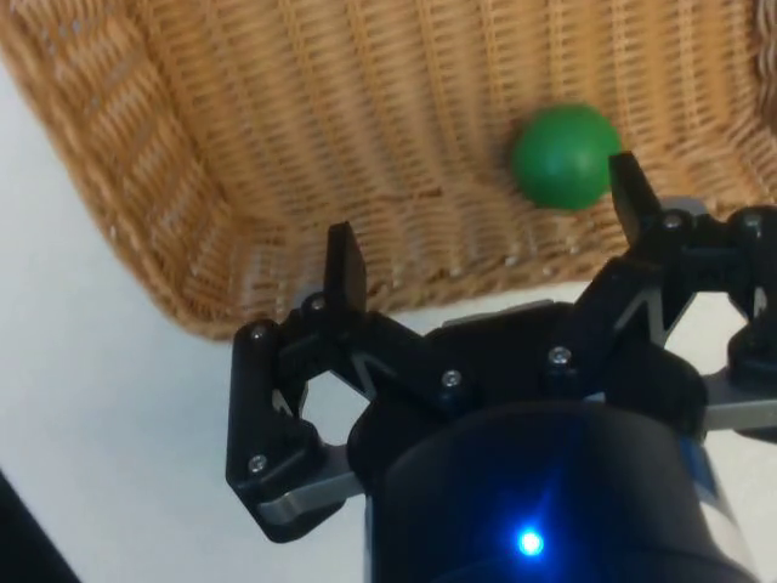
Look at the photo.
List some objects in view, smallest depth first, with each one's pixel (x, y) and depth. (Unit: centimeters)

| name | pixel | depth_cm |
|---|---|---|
| green ball | [560, 160] | 29.5 |
| brown wicker basket | [215, 146] | 32.6 |

